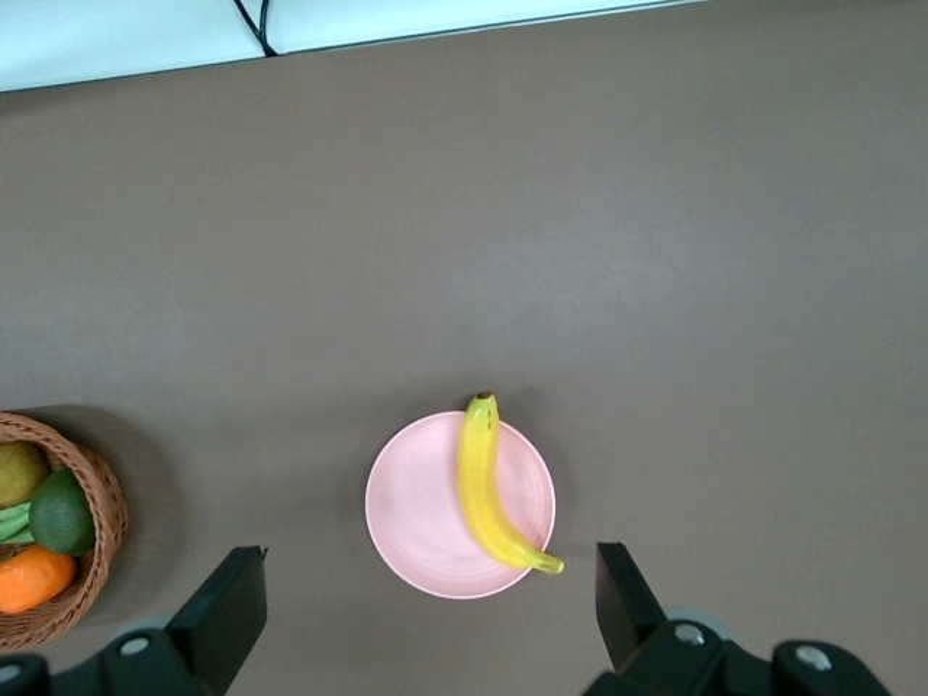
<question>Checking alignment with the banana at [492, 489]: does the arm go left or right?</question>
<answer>right</answer>
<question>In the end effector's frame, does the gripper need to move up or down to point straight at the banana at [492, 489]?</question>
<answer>down</answer>
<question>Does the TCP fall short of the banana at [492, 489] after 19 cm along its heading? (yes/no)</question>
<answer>yes</answer>
